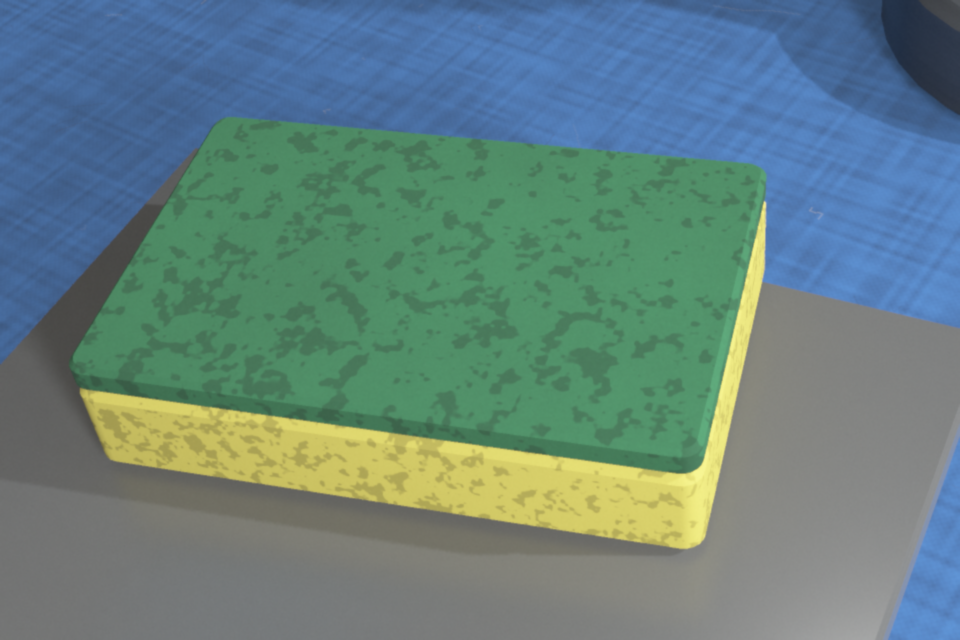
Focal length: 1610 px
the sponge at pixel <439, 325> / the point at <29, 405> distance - 8.8cm.
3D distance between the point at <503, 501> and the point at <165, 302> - 7.1cm.
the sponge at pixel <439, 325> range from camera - 27.6cm.
